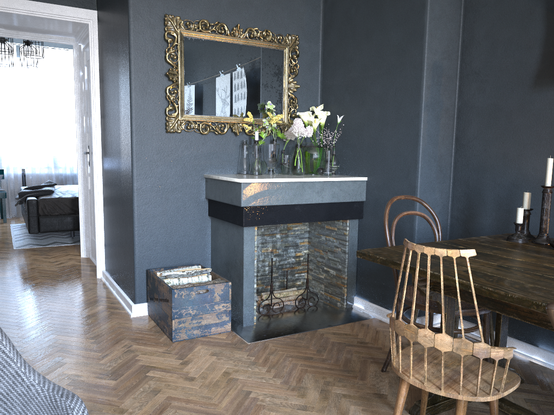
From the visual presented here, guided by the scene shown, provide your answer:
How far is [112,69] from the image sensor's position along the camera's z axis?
3.58 meters

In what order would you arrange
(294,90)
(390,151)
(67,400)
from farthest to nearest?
(294,90) > (390,151) > (67,400)

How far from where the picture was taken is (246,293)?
310cm

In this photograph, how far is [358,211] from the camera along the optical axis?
345 cm

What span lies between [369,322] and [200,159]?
1.64 metres

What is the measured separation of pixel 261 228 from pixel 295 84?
3.72 ft

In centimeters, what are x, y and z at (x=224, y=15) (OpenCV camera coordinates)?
(-37, -141, 338)

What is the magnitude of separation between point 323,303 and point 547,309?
2604 mm

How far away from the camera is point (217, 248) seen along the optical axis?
3.43 m

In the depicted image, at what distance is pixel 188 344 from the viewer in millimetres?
2836

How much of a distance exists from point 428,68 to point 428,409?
6.40 feet

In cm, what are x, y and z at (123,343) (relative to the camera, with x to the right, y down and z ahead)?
(-90, 76, 283)

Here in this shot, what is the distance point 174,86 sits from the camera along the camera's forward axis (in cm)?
323

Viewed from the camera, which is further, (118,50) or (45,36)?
(45,36)

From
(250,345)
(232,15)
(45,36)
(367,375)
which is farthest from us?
(45,36)

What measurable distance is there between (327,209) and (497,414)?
71.8 inches

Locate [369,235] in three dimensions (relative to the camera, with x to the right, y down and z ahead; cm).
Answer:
(66, 14, 342)

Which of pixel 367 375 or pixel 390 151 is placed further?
pixel 390 151

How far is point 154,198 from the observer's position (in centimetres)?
329

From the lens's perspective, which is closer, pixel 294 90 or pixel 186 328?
pixel 186 328

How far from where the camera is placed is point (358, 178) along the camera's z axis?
338 cm

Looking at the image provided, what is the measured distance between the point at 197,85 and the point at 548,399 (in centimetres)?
276

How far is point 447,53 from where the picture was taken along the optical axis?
2987mm
